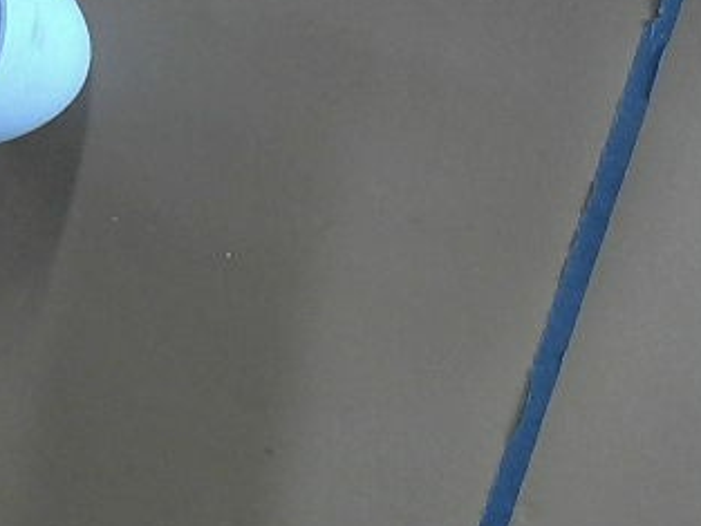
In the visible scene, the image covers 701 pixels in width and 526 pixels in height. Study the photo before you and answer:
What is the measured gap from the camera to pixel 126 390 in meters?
0.387

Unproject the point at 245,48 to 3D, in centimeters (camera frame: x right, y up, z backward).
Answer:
(-3.8, 7.7, -37.1)

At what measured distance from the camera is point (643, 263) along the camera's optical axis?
1.211 ft

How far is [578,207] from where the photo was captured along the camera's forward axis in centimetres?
36.9

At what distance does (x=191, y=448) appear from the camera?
0.388 meters

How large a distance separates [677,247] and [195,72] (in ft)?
0.605

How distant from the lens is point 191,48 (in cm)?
37.2

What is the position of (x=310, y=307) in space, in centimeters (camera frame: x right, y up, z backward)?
(-1.4, -1.6, -37.9)

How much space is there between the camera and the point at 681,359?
1.219ft

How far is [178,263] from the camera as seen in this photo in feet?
1.249

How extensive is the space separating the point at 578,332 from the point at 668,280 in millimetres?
37

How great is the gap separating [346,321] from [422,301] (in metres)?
0.029

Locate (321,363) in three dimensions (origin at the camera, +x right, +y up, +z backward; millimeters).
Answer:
(-10, -37, -381)

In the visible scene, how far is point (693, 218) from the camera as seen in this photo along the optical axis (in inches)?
14.41

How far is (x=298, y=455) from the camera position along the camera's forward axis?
38.5 cm

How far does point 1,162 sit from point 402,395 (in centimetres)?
16.8

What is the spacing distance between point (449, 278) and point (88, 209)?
13.3 centimetres

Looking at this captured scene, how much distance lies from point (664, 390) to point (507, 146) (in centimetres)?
10.6
